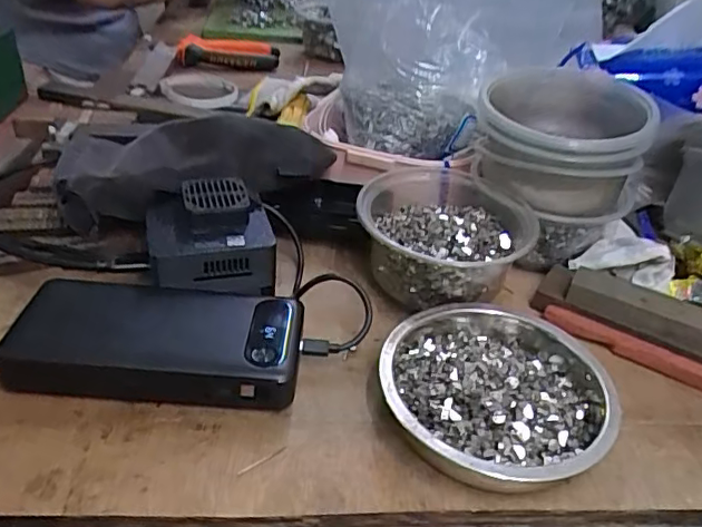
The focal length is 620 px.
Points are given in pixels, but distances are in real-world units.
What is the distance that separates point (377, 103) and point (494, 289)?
201mm

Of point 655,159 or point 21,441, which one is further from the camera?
point 655,159

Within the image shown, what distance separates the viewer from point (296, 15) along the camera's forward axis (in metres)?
1.002

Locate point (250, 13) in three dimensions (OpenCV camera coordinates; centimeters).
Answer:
(-17.1, -42.2, 105.1)

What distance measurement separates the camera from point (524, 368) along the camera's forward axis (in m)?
0.339

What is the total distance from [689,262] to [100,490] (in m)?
0.377

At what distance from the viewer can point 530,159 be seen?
0.404 m

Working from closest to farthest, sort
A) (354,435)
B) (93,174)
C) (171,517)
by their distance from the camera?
1. (171,517)
2. (354,435)
3. (93,174)

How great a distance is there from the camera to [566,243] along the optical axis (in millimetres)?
436

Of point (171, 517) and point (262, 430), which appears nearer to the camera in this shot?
point (171, 517)

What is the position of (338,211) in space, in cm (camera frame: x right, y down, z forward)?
(-1.0, -4.1, 49.0)

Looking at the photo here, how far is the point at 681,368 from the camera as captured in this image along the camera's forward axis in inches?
14.95

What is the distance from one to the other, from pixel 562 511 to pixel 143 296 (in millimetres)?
259

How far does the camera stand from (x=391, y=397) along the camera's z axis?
31.4 cm

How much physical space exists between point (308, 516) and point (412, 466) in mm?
59

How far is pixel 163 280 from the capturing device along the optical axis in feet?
1.243

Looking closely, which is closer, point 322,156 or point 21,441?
point 21,441

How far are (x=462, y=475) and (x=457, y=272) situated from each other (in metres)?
0.119

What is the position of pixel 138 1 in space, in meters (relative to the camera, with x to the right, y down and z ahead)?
(-0.417, -0.514, 1.220)

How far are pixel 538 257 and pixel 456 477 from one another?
194 millimetres

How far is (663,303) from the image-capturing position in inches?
15.27

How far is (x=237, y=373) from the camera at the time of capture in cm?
32.2

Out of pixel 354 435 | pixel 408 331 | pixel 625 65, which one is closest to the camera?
pixel 354 435
